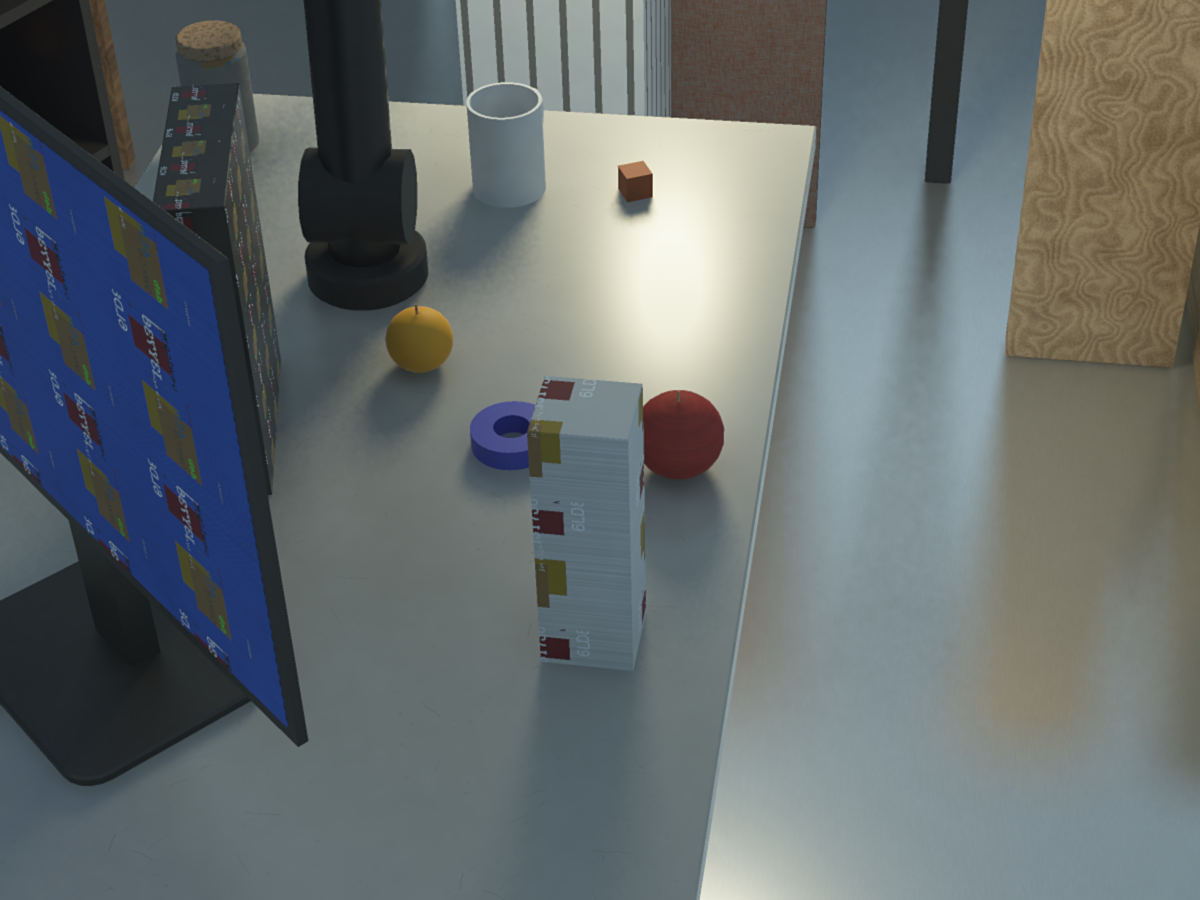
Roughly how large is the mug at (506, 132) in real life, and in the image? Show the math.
Physical size ≈ 12.6 cm
Opposite edges: (503, 82), (512, 207)
Apparent size = √((512 − 503)² + (207 − 82)²) = 125 px
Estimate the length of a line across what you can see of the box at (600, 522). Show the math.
Physical size ≈ 8.5 cm
Opposite edges: (532, 524), (644, 522)
Apparent size = √((644 − 532)² + (524 − 522)²) = 112 px
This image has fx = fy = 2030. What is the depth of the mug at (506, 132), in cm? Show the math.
Depth = focal length × physical size / apparent size = 2030 × 12.6 / 125 = 204.6 cm
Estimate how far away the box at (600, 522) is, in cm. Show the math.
Depth = focal length × physical size / apparent size = 2030 × 8.5 / 112 = 154.1 cm
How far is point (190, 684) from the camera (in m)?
1.512
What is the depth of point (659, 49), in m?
3.401
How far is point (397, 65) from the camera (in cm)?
427.4
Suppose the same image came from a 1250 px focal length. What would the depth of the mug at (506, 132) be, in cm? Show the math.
Depth = focal length × physical size / apparent size = 1250 × 12.6 / 125 = 126.0 cm
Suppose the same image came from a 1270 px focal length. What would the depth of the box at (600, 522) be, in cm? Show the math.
Depth = focal length × physical size / apparent size = 1270 × 8.5 / 112 = 96.4 cm
